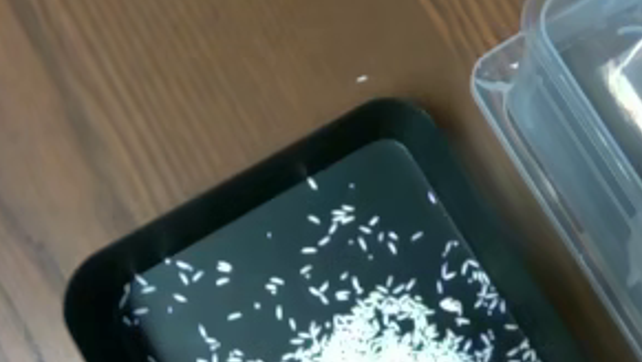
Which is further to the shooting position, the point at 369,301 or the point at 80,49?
the point at 80,49

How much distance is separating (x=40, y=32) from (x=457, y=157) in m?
0.231

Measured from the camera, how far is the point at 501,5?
1.350 feet

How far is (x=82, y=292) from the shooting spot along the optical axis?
358 mm

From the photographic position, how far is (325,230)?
15.02 inches

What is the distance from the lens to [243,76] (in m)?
0.403

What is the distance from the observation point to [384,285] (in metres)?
0.374

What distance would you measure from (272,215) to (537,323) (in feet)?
0.492

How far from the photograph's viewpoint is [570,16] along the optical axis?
33.9 cm

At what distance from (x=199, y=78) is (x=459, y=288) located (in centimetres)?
17.9

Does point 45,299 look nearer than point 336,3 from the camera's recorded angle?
Yes

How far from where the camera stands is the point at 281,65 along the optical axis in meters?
0.404

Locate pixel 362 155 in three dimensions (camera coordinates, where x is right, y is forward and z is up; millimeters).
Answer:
(24, 390, 14)

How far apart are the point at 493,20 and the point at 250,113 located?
0.149m

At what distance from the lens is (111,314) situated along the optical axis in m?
0.370

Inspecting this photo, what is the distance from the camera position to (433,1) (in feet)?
1.353

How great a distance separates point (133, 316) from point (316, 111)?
0.139 metres

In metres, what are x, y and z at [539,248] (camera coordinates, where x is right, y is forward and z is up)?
(0.119, 0.377, -0.037)

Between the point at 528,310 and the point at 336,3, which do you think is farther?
the point at 336,3

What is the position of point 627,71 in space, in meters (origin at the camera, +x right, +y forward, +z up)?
(0.177, 0.390, 0.064)

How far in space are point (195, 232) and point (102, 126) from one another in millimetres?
77
